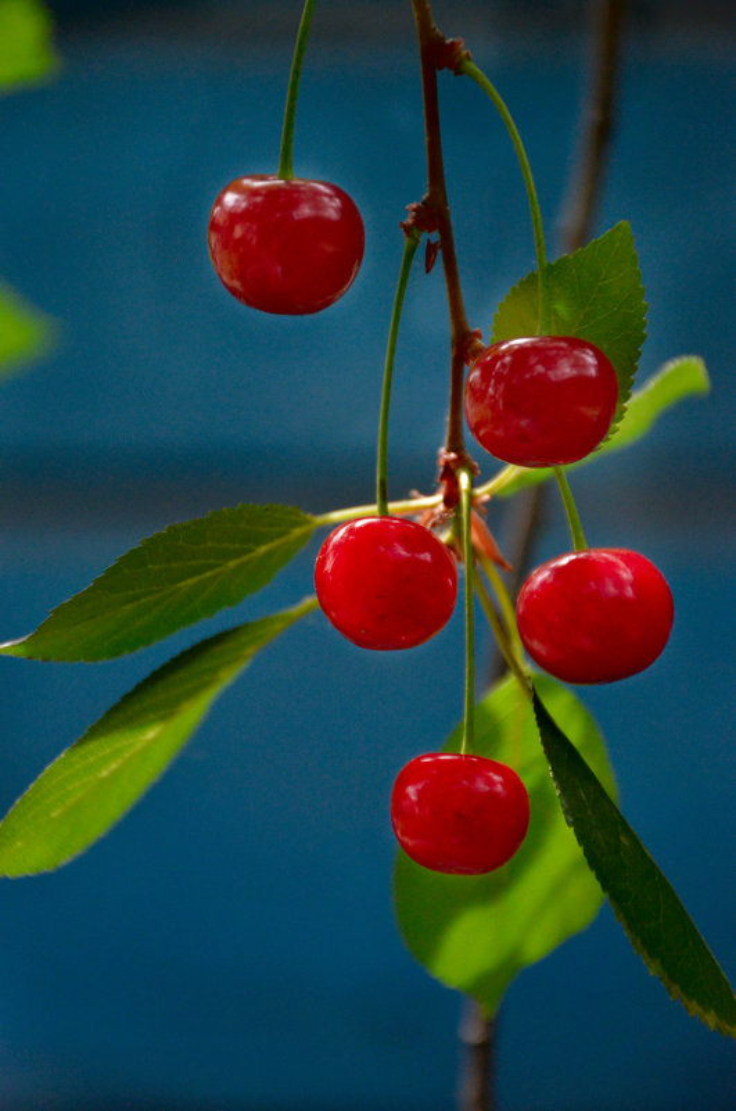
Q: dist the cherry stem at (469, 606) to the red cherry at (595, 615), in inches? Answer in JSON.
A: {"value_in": 0.7}
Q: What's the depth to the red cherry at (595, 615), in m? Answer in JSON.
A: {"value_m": 0.204}
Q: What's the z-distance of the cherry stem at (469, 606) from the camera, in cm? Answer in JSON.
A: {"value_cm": 21.1}
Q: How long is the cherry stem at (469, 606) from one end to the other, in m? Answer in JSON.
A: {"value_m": 0.038}
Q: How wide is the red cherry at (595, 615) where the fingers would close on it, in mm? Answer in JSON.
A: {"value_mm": 20}
